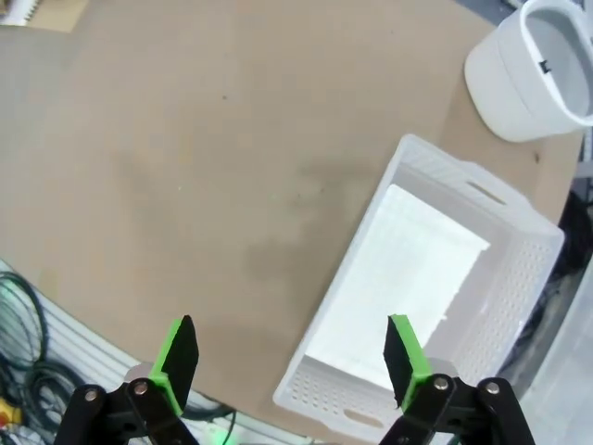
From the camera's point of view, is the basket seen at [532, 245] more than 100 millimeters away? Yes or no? yes
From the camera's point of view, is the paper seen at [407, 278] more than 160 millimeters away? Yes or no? yes
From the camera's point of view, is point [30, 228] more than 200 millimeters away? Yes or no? yes
